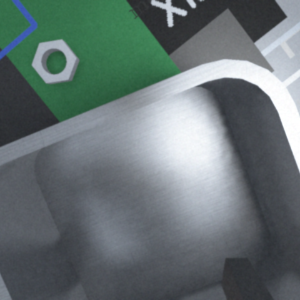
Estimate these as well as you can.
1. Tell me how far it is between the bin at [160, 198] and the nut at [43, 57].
92 mm
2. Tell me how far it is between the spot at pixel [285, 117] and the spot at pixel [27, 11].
137 mm
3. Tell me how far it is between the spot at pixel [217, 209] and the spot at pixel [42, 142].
112 mm
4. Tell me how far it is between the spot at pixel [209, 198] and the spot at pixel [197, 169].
17 mm
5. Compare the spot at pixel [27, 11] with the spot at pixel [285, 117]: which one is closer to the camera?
the spot at pixel [285, 117]
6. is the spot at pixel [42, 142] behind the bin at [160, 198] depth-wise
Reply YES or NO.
NO
